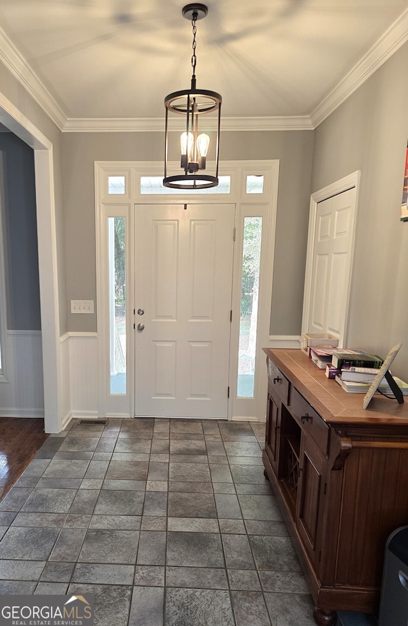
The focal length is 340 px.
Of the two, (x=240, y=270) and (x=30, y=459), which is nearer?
(x=30, y=459)

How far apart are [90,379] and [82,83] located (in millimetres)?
2435

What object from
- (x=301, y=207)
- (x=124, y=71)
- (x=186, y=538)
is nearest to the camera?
(x=186, y=538)

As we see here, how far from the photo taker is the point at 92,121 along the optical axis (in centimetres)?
297

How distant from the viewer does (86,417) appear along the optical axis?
3342 mm

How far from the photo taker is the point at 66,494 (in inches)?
87.3

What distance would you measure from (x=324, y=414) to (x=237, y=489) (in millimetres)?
1298

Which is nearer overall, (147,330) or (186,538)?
(186,538)

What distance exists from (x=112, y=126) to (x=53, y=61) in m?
0.87

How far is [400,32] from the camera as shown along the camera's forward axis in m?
1.74

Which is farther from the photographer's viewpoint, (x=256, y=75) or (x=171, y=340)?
(x=171, y=340)

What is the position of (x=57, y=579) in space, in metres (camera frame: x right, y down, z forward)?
(-0.68, 1.24, 1.60)

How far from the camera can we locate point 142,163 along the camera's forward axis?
10.0 ft

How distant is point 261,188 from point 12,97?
196cm

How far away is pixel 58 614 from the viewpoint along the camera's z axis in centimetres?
145

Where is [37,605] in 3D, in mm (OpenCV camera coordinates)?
(-715, 1254, 1472)

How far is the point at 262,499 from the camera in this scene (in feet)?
7.32

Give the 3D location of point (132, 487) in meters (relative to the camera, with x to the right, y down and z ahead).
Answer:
(-0.48, 1.17, 2.31)

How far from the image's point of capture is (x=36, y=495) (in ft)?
7.23

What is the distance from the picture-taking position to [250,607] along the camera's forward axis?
1.51m

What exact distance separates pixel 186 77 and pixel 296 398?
86.9 inches

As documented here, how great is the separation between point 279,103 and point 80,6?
1.55m

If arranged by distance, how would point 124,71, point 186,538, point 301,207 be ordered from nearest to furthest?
point 186,538 < point 124,71 < point 301,207
